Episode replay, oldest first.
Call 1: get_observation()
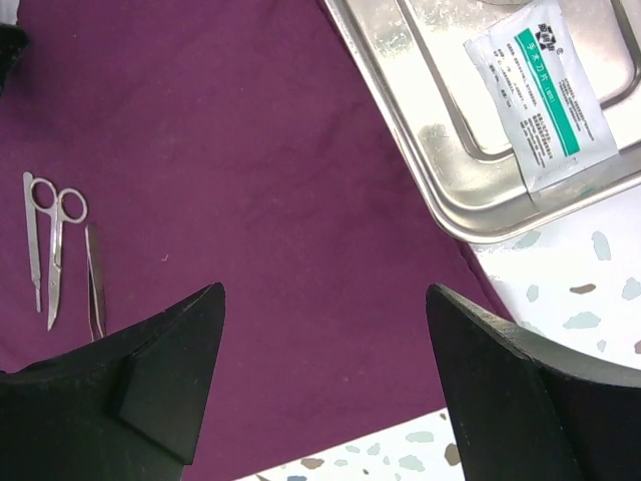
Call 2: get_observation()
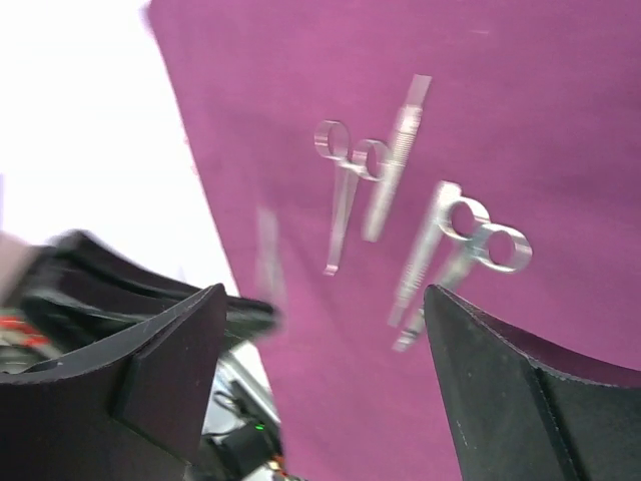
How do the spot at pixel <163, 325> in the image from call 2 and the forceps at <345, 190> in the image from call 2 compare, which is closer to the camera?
The spot at pixel <163, 325> in the image from call 2.

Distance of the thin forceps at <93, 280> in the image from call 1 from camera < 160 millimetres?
No.

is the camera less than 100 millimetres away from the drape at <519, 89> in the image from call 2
No.

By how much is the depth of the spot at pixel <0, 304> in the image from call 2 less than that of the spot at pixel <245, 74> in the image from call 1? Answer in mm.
77 millimetres.

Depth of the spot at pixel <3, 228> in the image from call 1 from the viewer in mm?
332 millimetres.

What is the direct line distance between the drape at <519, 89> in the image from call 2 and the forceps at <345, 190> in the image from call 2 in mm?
143 millimetres.

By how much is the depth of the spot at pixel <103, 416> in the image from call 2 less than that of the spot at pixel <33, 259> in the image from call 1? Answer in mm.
266 millimetres.

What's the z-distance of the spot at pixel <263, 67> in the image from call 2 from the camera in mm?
326 millimetres.

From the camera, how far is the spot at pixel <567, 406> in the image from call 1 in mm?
62 millimetres.

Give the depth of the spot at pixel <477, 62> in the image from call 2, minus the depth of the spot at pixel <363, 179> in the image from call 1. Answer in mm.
-53 millimetres.

